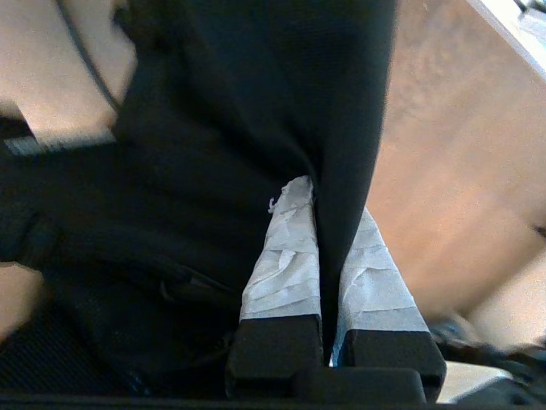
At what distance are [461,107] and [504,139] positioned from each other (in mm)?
313

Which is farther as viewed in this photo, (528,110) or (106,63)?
(528,110)

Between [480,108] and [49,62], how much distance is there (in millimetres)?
1000

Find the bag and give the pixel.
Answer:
(238, 114)

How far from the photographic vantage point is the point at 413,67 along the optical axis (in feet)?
2.52

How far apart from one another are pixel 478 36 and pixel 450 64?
74 millimetres

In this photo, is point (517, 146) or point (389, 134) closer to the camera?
point (389, 134)

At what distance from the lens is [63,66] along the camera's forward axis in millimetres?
476

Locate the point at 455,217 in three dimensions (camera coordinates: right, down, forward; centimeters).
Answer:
(66.4, 4.5, 131.7)

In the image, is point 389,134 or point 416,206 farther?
point 416,206

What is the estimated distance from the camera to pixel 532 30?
2.007ft

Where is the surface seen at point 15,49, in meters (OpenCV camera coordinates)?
(-0.303, -0.182, 0.443)

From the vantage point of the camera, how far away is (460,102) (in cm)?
93.1

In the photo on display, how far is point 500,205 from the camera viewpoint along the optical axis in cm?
139.2

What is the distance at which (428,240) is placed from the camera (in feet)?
4.35

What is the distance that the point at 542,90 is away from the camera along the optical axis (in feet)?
3.33

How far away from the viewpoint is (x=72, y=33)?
0.46 m

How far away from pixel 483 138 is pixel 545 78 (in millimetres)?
308
